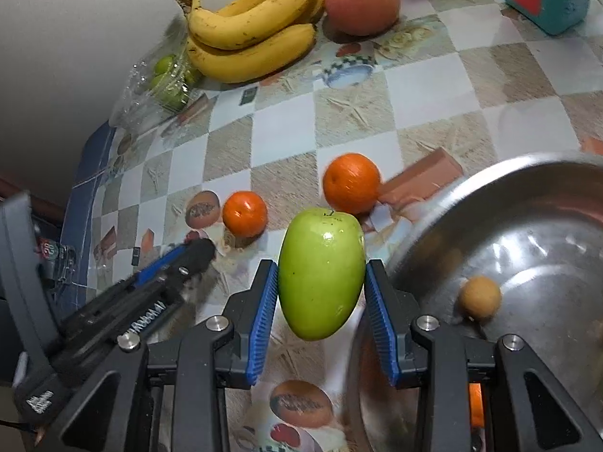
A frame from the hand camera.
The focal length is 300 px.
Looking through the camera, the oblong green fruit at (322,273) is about 4.2 inches away.
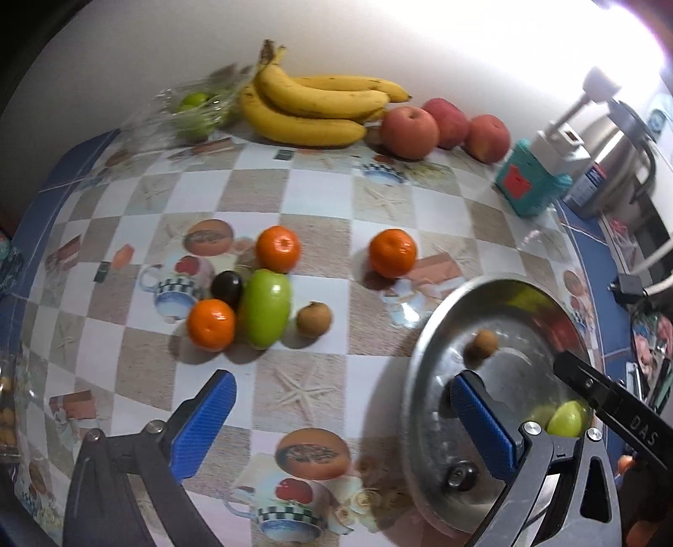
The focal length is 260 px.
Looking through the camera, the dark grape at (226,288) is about 7.1 inches away.
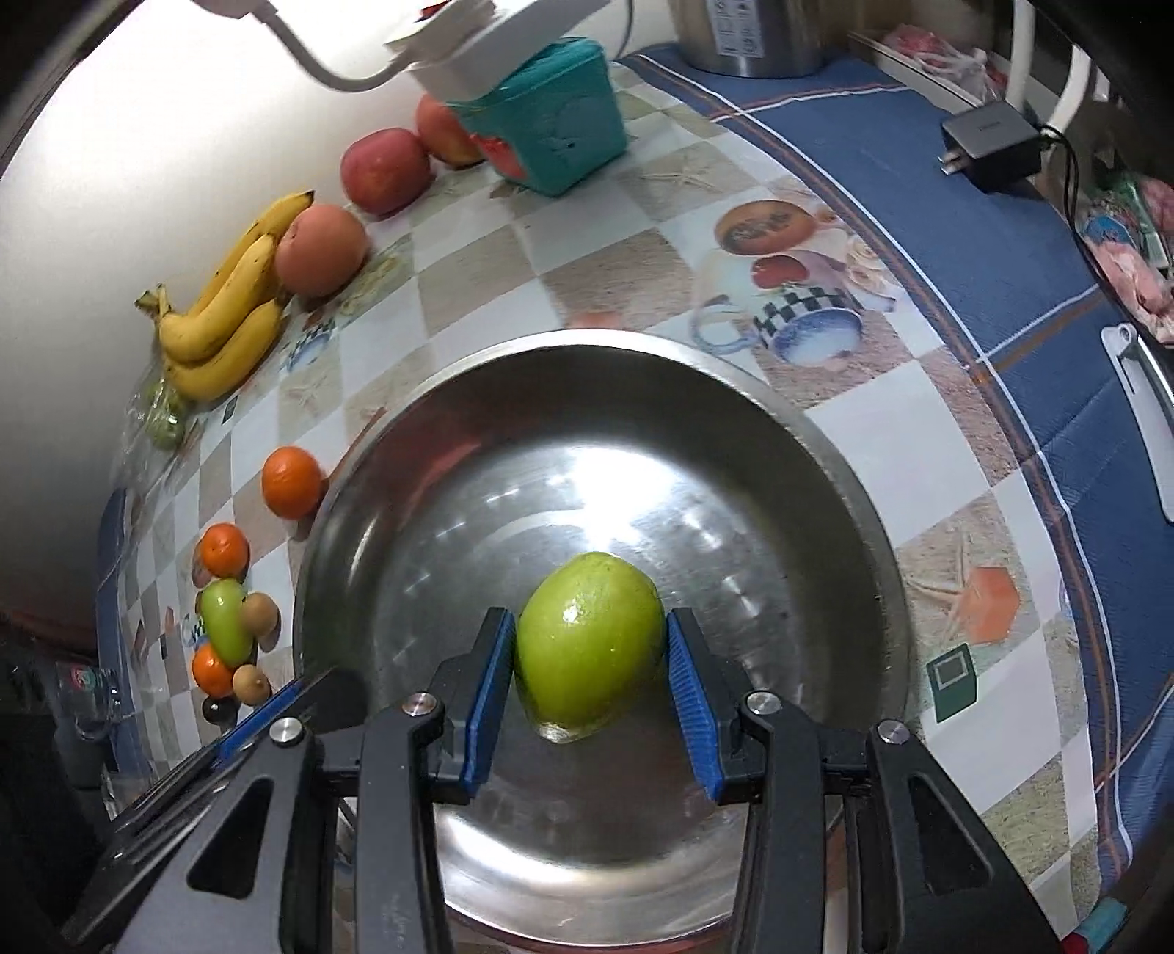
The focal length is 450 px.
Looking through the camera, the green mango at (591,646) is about 4.1 inches away.
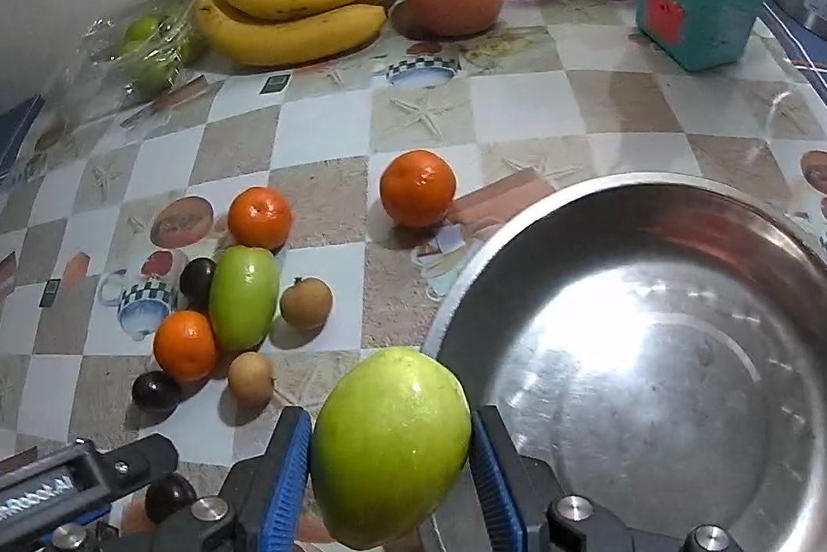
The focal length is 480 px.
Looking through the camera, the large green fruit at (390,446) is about 4.1 inches away.
